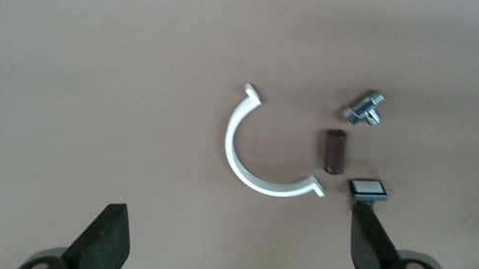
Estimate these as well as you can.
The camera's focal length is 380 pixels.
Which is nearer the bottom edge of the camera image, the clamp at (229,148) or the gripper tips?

The gripper tips.

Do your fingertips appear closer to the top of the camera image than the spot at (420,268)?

Yes.

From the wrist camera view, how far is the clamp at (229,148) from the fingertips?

Roughly 38.0 cm.

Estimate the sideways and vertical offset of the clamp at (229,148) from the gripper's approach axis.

Left by 3.9 cm and down by 6.3 cm.

